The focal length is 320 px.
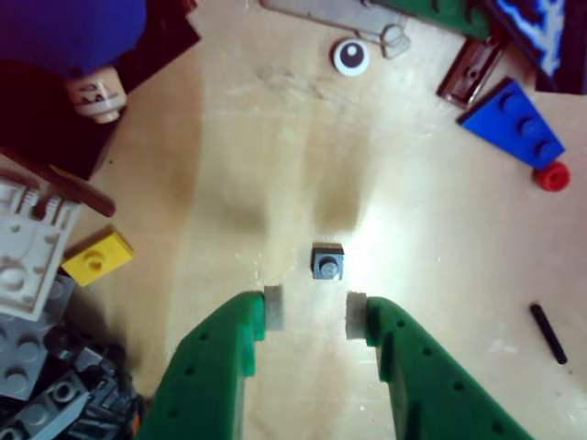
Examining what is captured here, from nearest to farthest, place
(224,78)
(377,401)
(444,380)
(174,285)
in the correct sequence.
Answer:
(444,380), (224,78), (174,285), (377,401)

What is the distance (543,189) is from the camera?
116 mm

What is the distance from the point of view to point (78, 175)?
0.097 meters

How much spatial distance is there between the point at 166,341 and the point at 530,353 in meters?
0.168

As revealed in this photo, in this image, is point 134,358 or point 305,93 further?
point 134,358

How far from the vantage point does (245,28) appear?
0.093 m

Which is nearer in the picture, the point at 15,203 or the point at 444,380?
the point at 444,380

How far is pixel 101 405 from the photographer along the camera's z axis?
0.387 ft

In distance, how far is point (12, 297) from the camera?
0.335 ft

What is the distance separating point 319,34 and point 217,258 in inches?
3.33

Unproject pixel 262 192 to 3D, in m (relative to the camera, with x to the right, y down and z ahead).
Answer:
(-0.010, -0.012, 0.114)

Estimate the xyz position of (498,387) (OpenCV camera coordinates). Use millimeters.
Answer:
(103, 81, 158)

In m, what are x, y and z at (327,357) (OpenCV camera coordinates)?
(0.017, 0.061, 0.148)

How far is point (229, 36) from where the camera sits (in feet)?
0.307

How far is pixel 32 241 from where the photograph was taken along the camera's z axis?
10.4 cm

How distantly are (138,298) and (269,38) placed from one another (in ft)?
0.354

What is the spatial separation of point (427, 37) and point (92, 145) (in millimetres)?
106

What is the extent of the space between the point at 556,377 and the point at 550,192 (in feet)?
0.341

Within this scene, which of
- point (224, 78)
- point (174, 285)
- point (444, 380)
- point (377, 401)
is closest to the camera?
point (444, 380)

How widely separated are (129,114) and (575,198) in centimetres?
16.2

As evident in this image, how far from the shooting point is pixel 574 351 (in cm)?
15.2

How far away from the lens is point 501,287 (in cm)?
13.4

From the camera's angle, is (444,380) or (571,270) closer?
(444,380)
